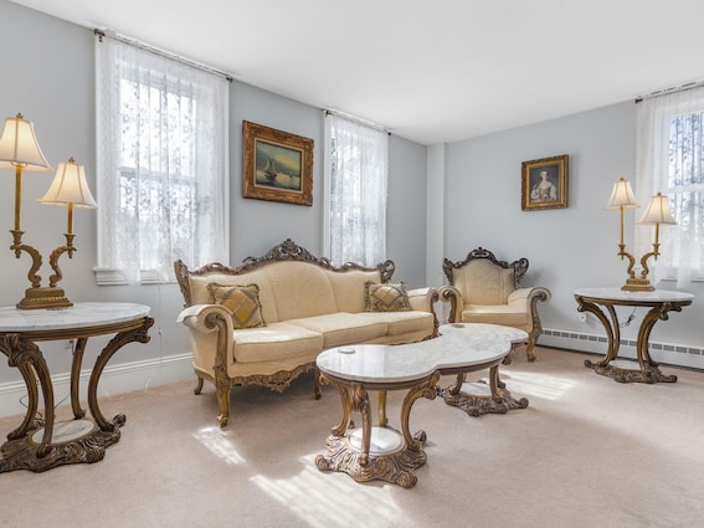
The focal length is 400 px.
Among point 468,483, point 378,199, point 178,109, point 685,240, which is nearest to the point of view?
point 468,483

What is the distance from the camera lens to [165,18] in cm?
261

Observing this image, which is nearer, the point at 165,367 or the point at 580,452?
the point at 580,452

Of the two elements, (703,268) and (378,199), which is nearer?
(703,268)

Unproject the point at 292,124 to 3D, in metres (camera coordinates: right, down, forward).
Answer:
(-0.60, -1.40, 3.96)

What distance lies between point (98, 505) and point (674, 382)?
4.06 meters

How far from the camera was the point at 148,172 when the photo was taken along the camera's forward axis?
296 centimetres

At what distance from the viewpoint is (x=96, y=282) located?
277cm

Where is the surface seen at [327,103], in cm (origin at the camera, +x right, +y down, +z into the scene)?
(-26, -167, 412)

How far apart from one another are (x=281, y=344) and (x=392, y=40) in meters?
2.32

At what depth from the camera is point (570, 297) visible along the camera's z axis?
448cm

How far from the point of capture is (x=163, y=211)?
302cm

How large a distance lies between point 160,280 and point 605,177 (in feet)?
14.6

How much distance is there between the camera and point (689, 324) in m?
3.77

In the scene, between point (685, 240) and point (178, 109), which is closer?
point (178, 109)

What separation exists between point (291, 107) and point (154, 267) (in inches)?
81.5

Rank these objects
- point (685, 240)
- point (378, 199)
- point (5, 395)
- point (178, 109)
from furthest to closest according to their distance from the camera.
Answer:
point (378, 199) > point (685, 240) > point (178, 109) > point (5, 395)

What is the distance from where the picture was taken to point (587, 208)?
4.37 meters

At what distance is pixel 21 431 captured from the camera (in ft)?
6.60

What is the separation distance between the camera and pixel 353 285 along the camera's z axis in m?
3.98

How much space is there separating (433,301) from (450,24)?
7.59 feet

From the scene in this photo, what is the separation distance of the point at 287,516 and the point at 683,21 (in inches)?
148

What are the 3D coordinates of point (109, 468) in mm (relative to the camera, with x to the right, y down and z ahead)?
(-1143, 965, 1838)
